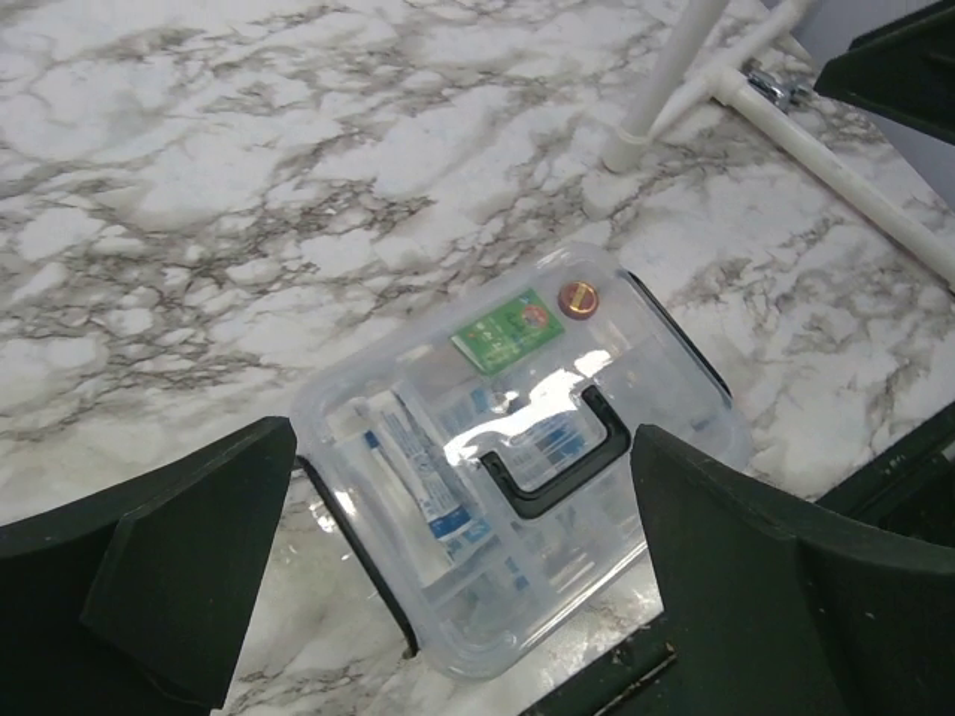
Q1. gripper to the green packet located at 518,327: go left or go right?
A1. right

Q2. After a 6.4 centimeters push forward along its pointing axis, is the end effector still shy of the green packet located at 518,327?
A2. Yes.

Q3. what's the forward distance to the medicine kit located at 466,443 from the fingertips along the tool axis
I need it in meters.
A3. 0.079

